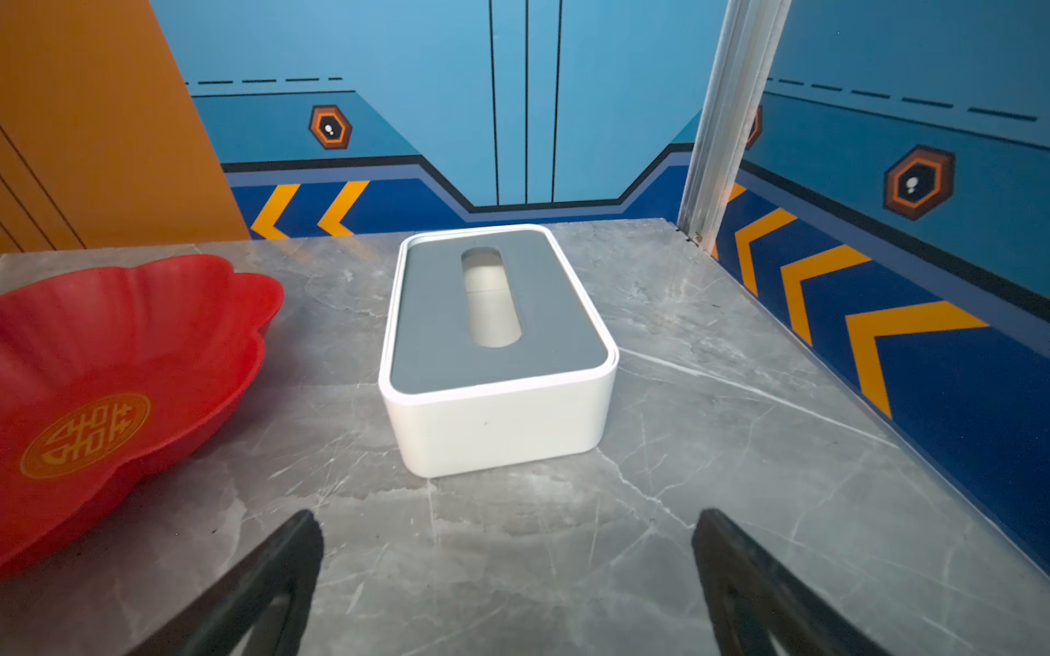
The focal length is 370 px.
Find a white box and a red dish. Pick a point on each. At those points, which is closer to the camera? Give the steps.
White box: at (472, 417), depth ≈ 18.2 cm
Red dish: at (133, 351), depth ≈ 28.2 cm
Comparison: 18.2 < 28.2
Closer to the camera: white box
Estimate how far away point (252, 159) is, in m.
0.430
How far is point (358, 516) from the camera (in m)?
0.191
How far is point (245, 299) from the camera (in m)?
0.277
